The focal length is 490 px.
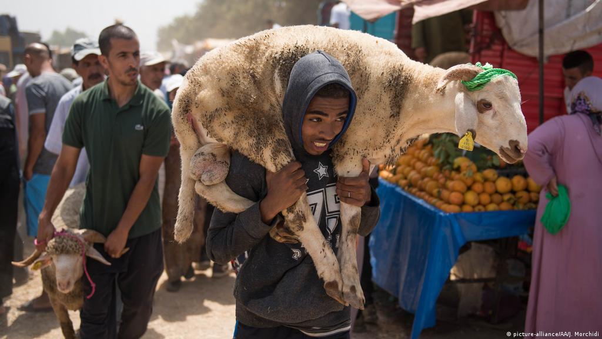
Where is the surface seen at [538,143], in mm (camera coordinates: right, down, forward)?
(1905, -210, 3893)

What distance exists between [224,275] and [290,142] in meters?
4.67

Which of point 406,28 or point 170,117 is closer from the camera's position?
point 170,117

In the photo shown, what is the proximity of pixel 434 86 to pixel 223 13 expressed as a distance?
64190mm

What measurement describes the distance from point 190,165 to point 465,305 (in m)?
3.80

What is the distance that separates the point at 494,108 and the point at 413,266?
2.74 m

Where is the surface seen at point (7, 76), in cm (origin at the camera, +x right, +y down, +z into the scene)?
(-621, -197, 1028)

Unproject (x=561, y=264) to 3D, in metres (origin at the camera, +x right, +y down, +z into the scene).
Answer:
(2.06, 0.75, 3.84)

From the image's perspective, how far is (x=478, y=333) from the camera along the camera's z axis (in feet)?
16.0

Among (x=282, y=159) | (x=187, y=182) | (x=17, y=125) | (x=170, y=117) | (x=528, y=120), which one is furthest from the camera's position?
(x=17, y=125)

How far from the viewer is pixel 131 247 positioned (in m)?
3.64

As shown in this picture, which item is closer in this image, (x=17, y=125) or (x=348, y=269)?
(x=348, y=269)

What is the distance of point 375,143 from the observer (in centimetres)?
229

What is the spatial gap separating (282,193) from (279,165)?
0.16 metres

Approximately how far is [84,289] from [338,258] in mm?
2253

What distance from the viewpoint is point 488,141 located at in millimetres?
2285

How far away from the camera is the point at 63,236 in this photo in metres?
3.61

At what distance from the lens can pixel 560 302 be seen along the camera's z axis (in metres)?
3.84

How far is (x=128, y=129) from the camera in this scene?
11.3 ft

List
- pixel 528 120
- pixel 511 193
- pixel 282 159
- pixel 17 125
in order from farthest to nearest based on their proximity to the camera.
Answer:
pixel 17 125, pixel 528 120, pixel 511 193, pixel 282 159

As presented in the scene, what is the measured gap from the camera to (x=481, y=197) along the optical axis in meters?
4.43

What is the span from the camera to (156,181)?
148 inches
